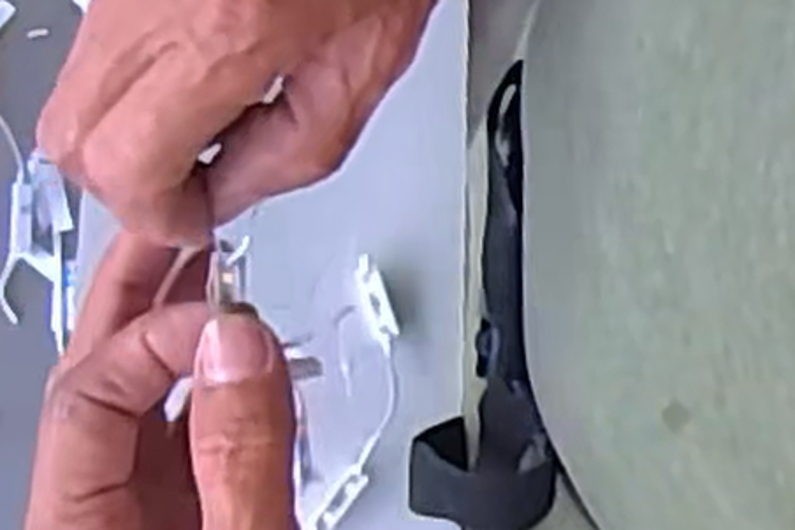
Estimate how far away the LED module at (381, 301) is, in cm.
47.5
